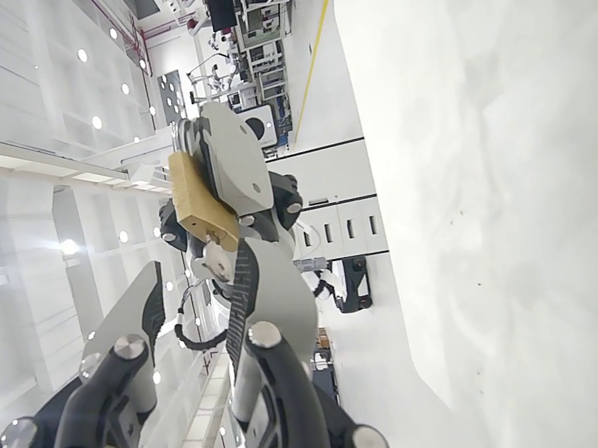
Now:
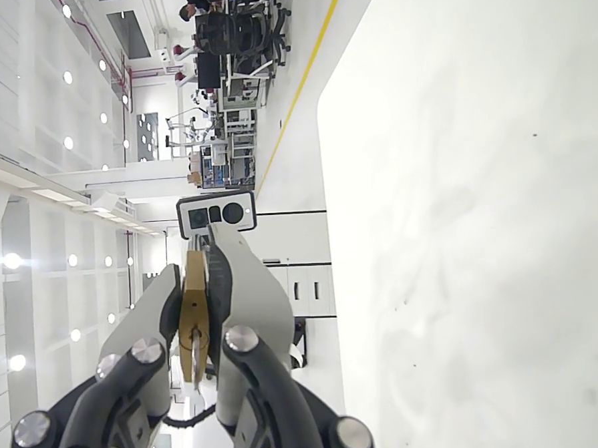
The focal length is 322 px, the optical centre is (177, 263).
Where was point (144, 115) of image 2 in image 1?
[165, 76]
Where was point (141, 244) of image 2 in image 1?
hidden
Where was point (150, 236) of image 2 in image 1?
hidden
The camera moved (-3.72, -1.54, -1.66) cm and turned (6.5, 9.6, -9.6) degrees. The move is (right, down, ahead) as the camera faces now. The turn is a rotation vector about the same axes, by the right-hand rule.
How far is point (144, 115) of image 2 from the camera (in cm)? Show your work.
In image 1: (165, 76)
Lens distortion: small
With the camera's turn undone = (165, 76) rotated by (-6.5, -9.6, 9.6) degrees = (140, 116)
Shift in x = 140 - 144 = -4 px, too small to triangulate
Depth by eye ≈ 653.6 cm
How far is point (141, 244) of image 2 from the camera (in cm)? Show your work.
In image 1: hidden, so can't triangulate
Depth by eye ≈ 687.6 cm
